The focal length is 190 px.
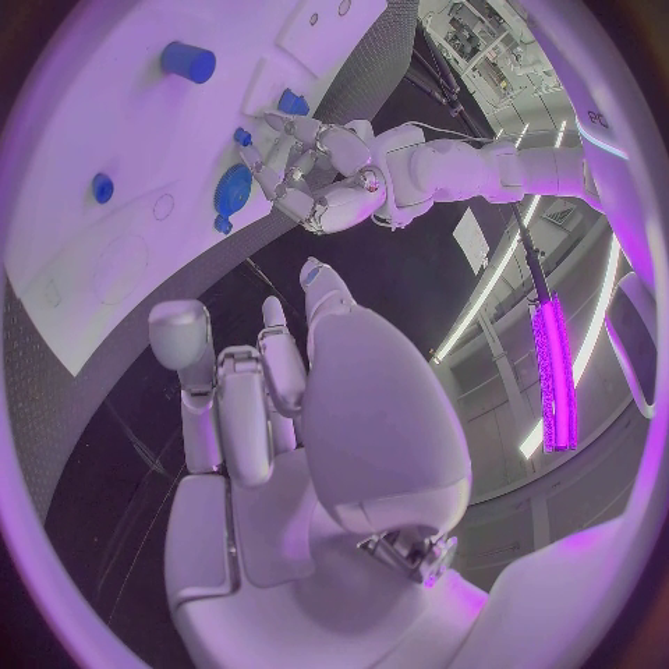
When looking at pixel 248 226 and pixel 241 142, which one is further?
pixel 248 226

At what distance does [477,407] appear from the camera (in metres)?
1.92

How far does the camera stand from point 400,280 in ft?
3.09

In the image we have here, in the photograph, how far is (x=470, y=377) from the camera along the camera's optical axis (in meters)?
2.10

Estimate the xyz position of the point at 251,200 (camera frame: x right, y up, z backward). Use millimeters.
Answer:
(-129, 182, -274)

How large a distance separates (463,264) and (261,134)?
1.20 metres

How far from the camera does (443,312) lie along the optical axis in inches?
40.49

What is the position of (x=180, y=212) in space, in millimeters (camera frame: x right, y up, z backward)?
(-160, 106, -151)

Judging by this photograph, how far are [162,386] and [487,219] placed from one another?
185.1cm

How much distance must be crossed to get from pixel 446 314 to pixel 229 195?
120.1cm

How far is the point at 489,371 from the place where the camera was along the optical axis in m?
1.85

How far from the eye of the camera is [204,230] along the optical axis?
21.0cm

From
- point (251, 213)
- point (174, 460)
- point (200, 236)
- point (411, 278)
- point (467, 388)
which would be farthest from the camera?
point (467, 388)

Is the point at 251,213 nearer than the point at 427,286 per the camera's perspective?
Yes

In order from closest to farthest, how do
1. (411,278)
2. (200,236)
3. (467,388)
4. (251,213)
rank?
(200,236), (251,213), (411,278), (467,388)

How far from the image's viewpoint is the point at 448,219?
2.881ft

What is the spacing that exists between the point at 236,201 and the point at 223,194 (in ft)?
0.07

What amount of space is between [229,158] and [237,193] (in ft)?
0.13

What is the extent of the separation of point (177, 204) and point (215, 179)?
0.05 m

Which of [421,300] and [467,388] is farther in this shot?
[467,388]

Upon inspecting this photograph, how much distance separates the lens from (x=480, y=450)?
1.67 meters

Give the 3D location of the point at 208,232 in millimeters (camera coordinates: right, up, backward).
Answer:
(-169, 116, -221)

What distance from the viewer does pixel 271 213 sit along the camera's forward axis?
1.273ft
